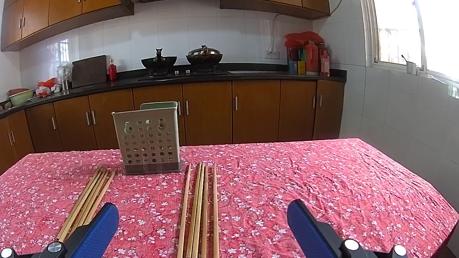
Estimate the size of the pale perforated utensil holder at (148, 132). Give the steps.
True size ≈ 16.0 cm
Opposite edges: (144, 103), (149, 173)
Apparent size = √((149 − 144)² + (173 − 103)²) = 70 px
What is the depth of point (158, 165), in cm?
44.5
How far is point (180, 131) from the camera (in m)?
1.647
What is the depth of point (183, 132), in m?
1.652
